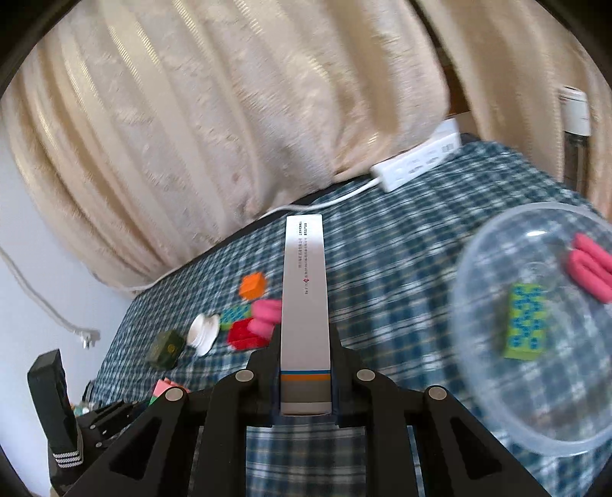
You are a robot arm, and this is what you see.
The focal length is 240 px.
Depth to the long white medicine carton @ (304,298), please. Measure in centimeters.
11.8
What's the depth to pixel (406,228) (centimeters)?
27.6
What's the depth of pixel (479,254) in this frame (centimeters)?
18.9
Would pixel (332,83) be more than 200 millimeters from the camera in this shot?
Yes.
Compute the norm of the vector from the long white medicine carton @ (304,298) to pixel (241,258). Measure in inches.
13.9
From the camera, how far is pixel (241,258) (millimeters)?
447
